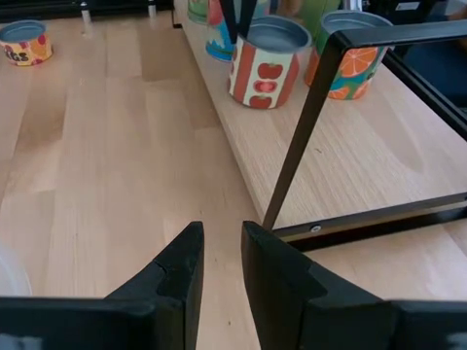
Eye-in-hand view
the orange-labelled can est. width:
6 centimeters
